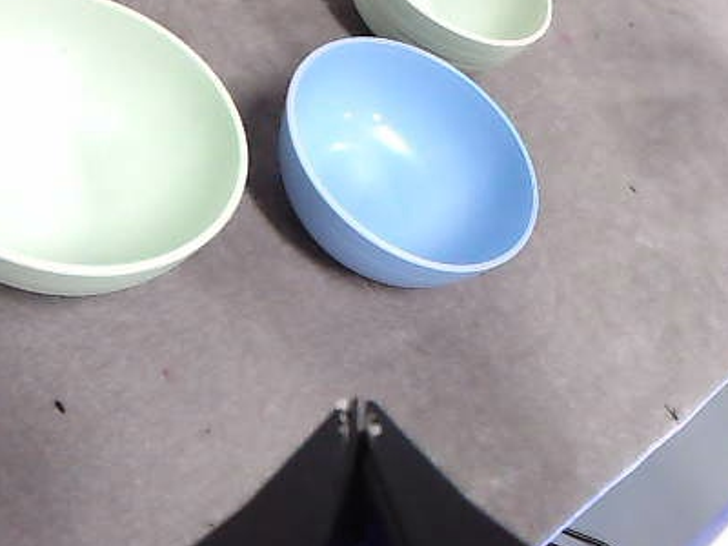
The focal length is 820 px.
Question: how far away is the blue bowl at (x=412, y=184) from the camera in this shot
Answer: 44.6cm.

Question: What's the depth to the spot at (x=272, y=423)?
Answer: 35.0cm.

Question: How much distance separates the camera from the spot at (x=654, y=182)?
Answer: 57.2cm.

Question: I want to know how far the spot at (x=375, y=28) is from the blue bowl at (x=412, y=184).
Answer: 11.2cm.

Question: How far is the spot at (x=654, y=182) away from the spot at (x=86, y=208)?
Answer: 38.8cm.

